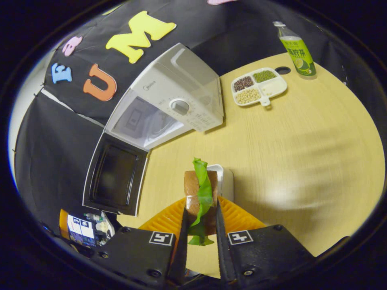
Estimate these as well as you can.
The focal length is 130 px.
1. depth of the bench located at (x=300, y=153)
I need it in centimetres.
About 17.2 centimetres.
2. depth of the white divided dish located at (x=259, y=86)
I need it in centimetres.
About 28.3 centimetres.
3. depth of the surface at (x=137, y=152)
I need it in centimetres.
About 50.5 centimetres.
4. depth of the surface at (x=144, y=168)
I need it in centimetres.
About 51.4 centimetres.
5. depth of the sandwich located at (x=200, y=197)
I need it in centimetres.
About 11.1 centimetres.
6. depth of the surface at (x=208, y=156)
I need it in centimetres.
About 32.7 centimetres.
